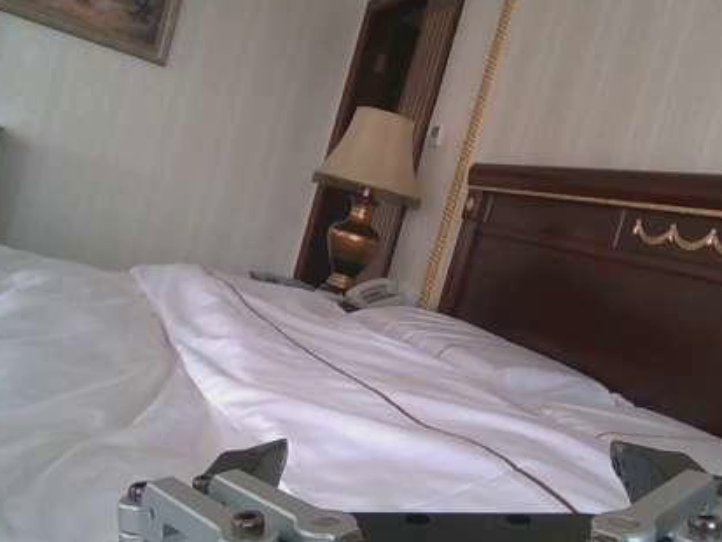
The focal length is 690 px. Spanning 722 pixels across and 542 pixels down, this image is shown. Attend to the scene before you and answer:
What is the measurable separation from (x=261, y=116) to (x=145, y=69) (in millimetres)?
612

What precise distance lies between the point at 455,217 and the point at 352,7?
1943mm

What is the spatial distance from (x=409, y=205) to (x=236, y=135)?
4.503 ft

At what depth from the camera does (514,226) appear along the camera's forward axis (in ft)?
6.787

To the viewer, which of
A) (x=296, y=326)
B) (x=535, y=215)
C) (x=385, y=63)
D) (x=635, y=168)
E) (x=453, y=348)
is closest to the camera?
(x=296, y=326)

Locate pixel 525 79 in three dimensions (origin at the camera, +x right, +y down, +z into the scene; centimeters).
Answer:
(55.4, -64.4, 228.5)

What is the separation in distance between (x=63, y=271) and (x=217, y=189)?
91.62 inches

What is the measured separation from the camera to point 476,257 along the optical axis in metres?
2.240

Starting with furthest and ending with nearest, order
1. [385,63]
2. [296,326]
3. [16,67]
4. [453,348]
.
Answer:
1. [385,63]
2. [16,67]
3. [453,348]
4. [296,326]

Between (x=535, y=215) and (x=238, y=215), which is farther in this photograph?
(x=238, y=215)

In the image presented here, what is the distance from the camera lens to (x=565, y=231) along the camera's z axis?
184.7 cm

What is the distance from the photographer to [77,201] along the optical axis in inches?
138.68

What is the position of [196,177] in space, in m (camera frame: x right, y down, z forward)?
(-0.859, -0.491, 3.715)

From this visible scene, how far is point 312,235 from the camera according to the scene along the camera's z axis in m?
3.864

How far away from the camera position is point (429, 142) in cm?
281.0

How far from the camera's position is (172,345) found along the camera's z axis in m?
1.135

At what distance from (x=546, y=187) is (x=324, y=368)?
123.8 cm

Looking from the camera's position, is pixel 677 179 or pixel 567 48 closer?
pixel 677 179

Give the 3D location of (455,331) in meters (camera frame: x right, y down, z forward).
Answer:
(0.250, 0.159, 1.787)

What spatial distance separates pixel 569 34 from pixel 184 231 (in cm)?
232.3

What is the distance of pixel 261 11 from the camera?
3.697m

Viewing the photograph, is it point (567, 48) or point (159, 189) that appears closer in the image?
point (567, 48)

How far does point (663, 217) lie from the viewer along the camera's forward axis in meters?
1.538
